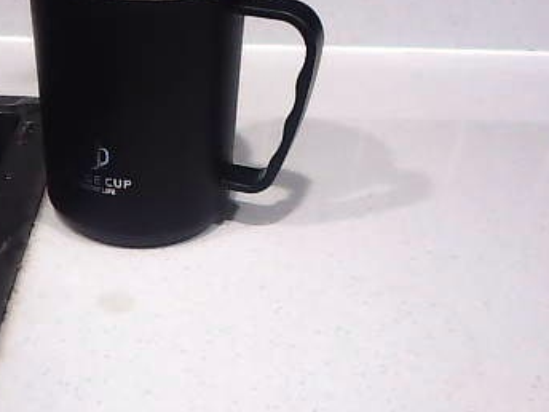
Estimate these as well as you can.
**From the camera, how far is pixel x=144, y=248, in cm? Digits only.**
30.4

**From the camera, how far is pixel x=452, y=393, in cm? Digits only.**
24.9

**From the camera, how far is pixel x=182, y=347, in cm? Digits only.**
25.4

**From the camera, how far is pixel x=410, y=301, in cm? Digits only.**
29.1

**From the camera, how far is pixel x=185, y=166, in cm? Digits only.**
28.8

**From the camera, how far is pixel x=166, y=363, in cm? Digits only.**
24.6

